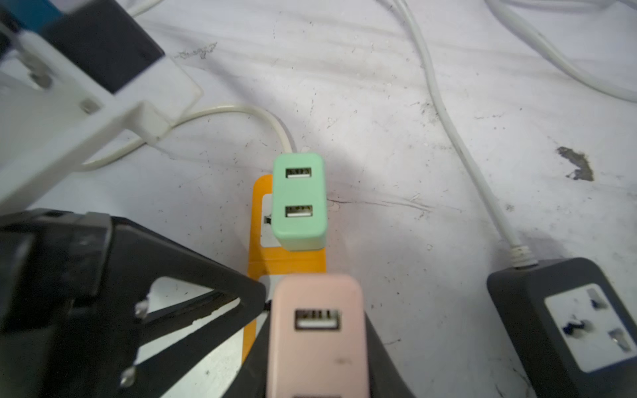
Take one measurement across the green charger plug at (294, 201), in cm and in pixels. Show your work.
True span ≈ 2.5 cm
Edge pixels: (272, 203), (326, 200)
Apparent span = √((326 − 272)² + (203 − 200)²) = 54 px
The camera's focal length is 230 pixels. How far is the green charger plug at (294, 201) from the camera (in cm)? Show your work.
Distance from the camera = focal length × true span / apparent span = 230 × 2.5 / 54 = 10.6 cm
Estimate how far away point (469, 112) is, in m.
0.207
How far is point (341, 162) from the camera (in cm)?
19.5
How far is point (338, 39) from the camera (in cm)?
24.6
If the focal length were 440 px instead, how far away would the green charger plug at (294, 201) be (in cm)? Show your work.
Distance from the camera = focal length × true span / apparent span = 440 × 2.5 / 54 = 20.4 cm
